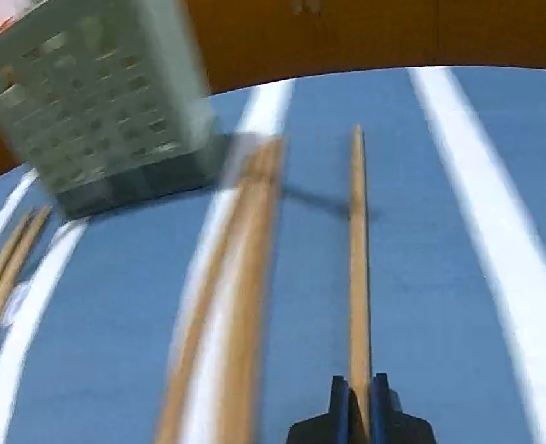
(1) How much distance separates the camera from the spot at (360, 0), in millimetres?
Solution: The camera is 1129mm from the spot at (360, 0).
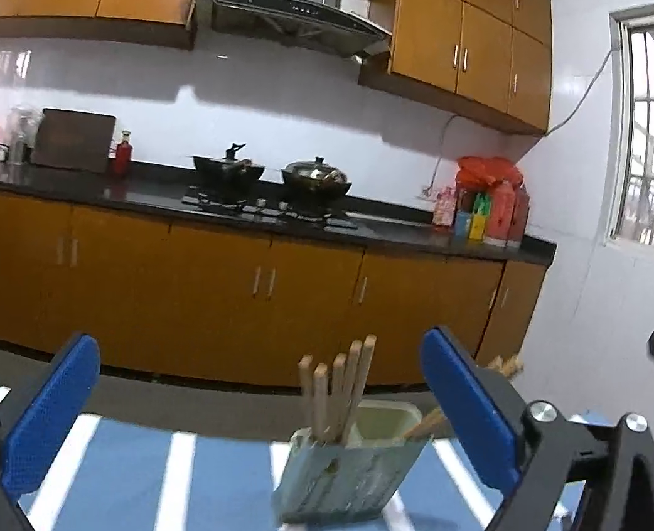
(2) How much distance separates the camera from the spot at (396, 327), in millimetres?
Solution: The camera is 1736mm from the spot at (396, 327).
